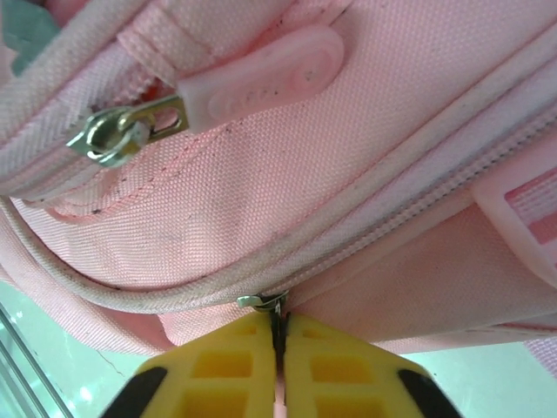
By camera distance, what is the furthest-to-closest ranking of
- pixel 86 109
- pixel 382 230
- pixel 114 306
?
pixel 114 306
pixel 382 230
pixel 86 109

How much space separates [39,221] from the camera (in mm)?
96

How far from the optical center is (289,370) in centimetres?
6.3

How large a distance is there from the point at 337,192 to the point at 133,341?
0.278 ft

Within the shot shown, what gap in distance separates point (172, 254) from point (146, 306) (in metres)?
0.021

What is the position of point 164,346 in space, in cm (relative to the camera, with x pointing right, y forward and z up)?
(-3.7, 11.1, -4.5)

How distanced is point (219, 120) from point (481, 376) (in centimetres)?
13.7

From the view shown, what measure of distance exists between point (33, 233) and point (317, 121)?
8.9 cm

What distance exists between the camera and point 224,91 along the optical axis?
0.056 meters

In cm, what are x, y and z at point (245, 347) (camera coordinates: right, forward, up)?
(-0.7, 7.2, -2.9)

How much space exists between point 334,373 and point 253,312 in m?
0.028

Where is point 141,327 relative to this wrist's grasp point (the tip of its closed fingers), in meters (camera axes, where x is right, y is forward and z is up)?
(-0.046, 0.018, -0.006)

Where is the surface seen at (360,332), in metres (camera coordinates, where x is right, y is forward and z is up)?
(0.023, 0.092, -0.033)

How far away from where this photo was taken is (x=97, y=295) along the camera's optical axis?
0.100 meters

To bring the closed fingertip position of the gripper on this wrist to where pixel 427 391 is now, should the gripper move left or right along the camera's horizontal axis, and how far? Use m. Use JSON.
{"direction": "right", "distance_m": 0.024}

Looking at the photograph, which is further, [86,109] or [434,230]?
[434,230]

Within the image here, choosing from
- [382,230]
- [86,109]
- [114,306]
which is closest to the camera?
[86,109]

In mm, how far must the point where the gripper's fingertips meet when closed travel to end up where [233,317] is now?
14

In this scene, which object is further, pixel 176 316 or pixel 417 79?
pixel 176 316

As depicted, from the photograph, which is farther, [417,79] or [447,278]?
[447,278]

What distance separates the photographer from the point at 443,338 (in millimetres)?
92

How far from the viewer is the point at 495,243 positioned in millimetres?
78

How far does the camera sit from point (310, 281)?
86 millimetres

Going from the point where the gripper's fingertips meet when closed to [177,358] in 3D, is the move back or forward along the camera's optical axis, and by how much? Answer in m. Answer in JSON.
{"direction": "back", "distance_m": 0.026}

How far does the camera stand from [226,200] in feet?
0.254

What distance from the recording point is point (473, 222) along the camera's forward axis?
0.077 metres

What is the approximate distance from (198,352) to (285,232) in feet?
0.101
